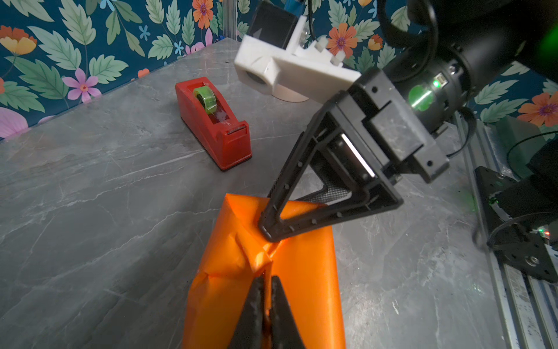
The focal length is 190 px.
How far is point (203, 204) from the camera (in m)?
0.278
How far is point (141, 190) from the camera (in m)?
0.277
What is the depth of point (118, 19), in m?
0.393
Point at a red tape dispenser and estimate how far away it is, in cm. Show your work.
Position in the image: (206, 113)
Edges: (184, 81), (245, 160)
Span in pixels = √((245 − 184)² + (160 − 81)²) = 100 px
Physical span ≈ 16.0 cm
Distance = focal length × physical span / span in pixels = 190 × 16.0 / 100 = 30.4 cm
